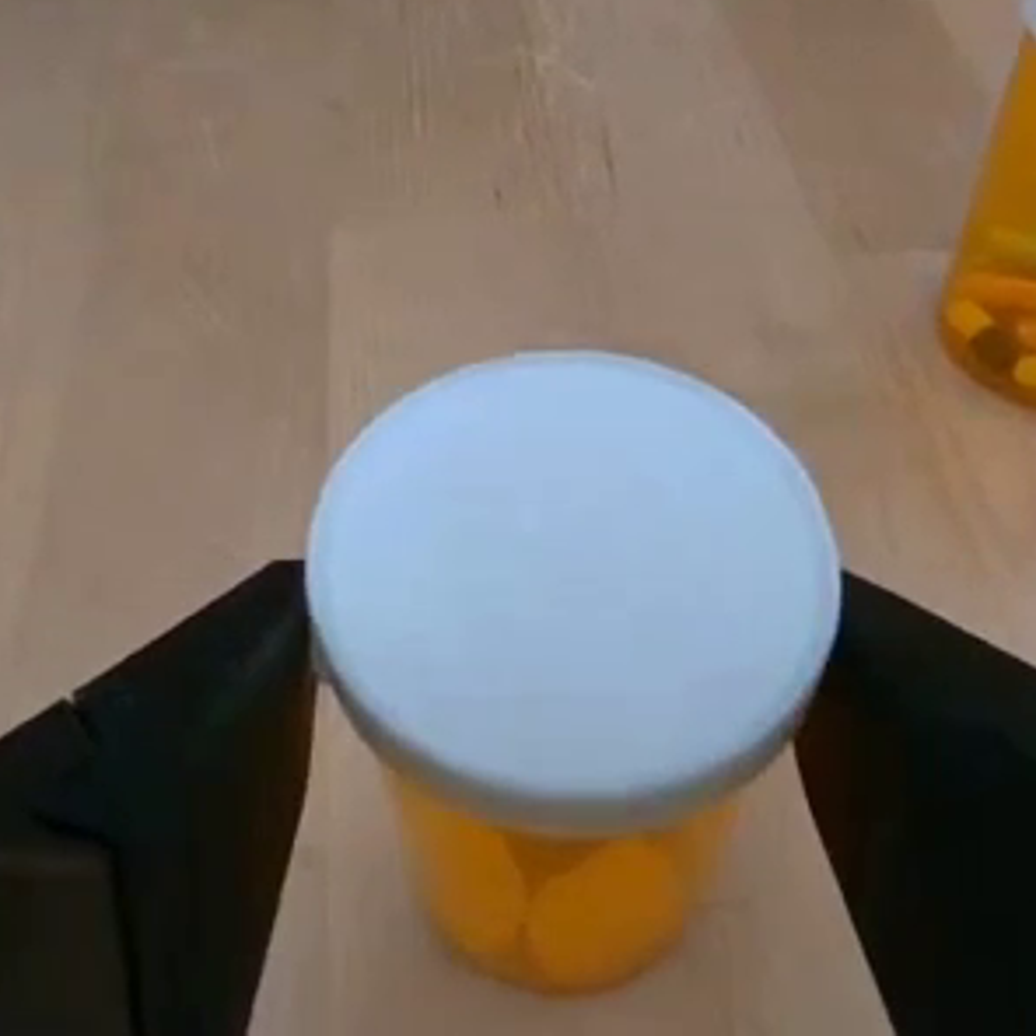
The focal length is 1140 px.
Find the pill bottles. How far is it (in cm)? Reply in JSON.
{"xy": [575, 582], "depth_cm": 9.2}
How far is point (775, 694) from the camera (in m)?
0.085
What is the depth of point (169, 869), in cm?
6.7
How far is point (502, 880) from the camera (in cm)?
10.2
